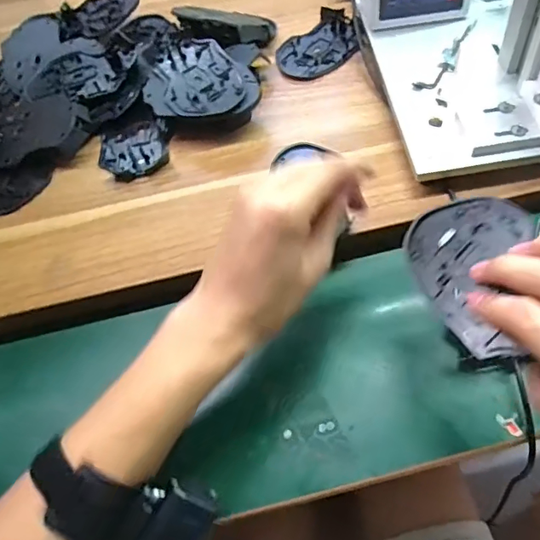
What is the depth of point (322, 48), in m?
0.523
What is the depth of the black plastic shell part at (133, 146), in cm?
45.9
